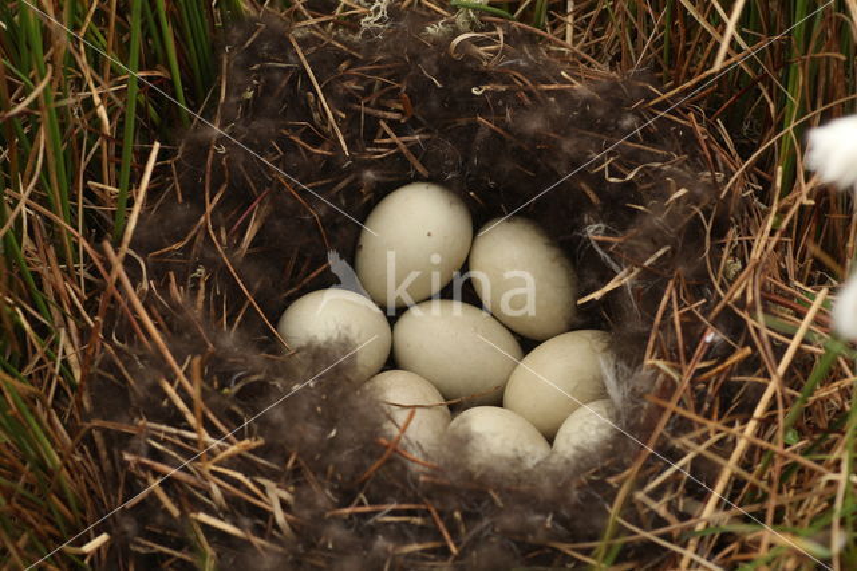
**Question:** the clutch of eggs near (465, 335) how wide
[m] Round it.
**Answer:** 0.14 meters.

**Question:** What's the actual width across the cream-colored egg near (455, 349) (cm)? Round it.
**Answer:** 4 centimeters.

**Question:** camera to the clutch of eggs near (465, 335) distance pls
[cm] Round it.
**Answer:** 59 centimeters.

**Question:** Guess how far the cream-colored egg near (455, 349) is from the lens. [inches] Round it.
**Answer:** 23 inches.

